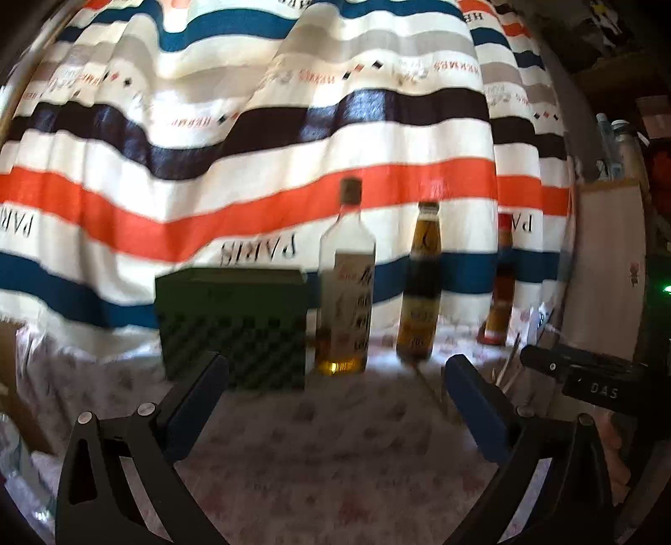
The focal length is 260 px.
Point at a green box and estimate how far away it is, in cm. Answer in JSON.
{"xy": [248, 315], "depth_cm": 25.5}
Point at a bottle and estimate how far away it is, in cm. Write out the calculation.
Pixel: (348, 245)
Opposite edges: (319, 274), (373, 277)
Size in the image = √((373 − 319)² + (277 − 274)²) = 54 px
True size ≈ 6.8 cm
Depth = focal length × true size ÷ size in the image = 260 × 6.8 ÷ 54 = 32.7 cm
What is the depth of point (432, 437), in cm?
30.6
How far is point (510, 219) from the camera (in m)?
0.394
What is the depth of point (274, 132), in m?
0.298
